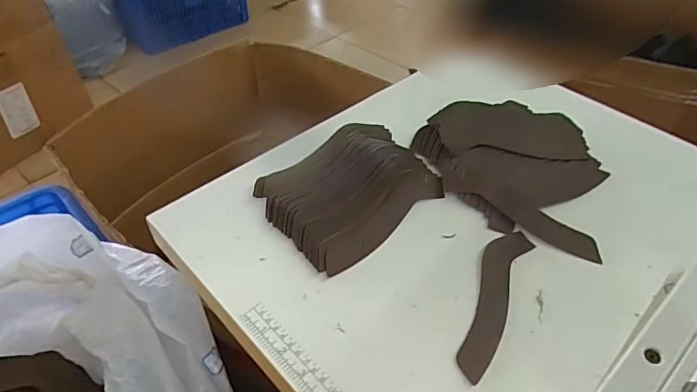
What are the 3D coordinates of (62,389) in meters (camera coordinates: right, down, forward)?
(-0.294, 0.198, 0.502)

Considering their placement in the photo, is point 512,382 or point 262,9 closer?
point 512,382

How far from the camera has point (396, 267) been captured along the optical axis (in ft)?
1.482

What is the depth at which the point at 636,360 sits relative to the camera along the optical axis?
382 mm

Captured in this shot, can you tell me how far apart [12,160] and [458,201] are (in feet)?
5.807

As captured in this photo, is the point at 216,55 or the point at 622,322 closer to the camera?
the point at 622,322

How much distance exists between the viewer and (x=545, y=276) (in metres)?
0.446

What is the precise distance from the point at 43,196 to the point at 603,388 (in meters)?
0.834

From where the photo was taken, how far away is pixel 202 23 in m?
2.317

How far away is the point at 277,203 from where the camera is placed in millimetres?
487

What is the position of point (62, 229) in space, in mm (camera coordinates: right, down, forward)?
(-345, 41, 590)

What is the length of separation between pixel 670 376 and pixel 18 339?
688mm

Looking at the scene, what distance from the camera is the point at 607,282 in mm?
446

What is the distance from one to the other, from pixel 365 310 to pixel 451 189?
17.1 cm

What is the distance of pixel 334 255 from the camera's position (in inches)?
17.67

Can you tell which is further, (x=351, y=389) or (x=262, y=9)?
(x=262, y=9)

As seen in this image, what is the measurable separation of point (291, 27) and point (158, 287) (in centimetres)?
221.0

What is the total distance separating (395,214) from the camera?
48.4cm

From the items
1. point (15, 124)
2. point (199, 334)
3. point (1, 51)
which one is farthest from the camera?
point (15, 124)

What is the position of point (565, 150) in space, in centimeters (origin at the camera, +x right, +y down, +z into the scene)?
(24.7, -5.1, 55.5)

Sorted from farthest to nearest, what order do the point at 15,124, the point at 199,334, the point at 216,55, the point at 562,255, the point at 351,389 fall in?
the point at 15,124, the point at 216,55, the point at 199,334, the point at 562,255, the point at 351,389

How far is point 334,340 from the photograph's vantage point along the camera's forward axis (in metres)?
0.404

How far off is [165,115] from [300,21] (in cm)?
178.0
